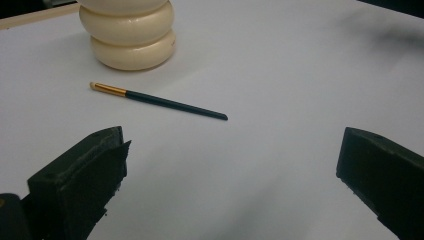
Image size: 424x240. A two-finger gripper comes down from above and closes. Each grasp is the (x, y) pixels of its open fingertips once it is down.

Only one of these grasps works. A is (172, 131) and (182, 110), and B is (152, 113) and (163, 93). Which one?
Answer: B

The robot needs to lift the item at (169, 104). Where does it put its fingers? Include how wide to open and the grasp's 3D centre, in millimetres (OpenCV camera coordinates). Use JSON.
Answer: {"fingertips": [[149, 111], [161, 93]], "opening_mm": 30, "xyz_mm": [-60, -19, 231]}

